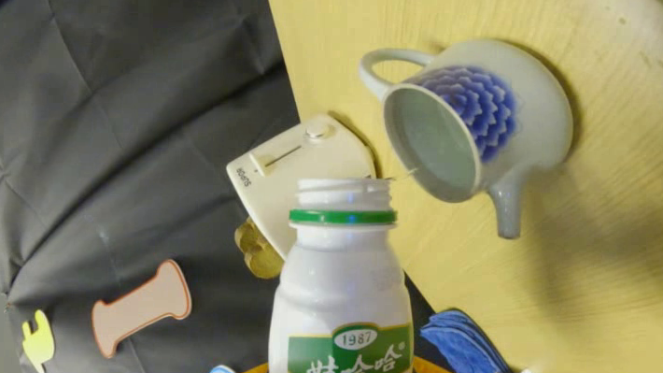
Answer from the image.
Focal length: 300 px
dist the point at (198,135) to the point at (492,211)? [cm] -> Estimated: 67 cm.
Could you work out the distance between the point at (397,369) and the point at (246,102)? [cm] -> Somewhere around 71 cm.
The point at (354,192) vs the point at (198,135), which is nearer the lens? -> It looks like the point at (354,192) is nearer.
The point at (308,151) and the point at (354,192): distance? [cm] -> Estimated: 28 cm.
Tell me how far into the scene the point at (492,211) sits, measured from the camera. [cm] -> I'd estimate 23 cm.
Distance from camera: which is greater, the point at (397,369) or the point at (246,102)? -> That's the point at (246,102).
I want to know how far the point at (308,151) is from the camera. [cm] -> I'd say 36 cm.
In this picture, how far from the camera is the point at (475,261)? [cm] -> The point at (475,261) sits about 29 cm away.
